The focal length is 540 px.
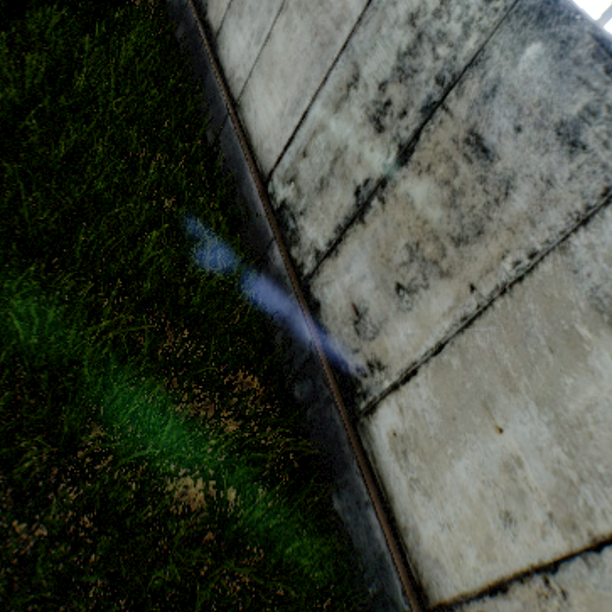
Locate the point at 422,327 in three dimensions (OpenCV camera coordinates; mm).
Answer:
(765, 122, 3538)

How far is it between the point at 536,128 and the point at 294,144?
8.30 feet

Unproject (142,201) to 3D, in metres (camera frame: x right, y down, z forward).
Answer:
(-1.61, -1.07, 5.35)

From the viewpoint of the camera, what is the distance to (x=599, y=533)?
2642mm

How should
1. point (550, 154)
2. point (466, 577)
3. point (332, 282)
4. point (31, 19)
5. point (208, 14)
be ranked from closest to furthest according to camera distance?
point (550, 154) → point (466, 577) → point (332, 282) → point (31, 19) → point (208, 14)

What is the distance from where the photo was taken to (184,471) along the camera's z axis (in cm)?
435

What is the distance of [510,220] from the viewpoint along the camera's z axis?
2.92 metres

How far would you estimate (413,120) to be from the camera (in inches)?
138

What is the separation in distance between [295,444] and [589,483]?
2420 millimetres

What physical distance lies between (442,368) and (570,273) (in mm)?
1046

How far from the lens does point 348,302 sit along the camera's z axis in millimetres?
4198

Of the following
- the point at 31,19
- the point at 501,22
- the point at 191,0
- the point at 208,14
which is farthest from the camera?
the point at 191,0

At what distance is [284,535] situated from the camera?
4.19 meters

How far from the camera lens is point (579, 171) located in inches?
101

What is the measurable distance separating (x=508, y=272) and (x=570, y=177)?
0.61 m

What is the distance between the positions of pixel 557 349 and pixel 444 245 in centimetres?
94

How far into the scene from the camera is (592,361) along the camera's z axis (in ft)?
8.51

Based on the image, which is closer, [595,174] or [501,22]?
[595,174]

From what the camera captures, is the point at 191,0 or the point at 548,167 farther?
the point at 191,0

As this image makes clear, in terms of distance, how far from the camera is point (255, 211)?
537cm

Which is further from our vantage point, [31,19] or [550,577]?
[31,19]

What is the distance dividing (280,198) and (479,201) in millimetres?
2352

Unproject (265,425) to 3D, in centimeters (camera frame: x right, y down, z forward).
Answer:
(-29, 86, 425)
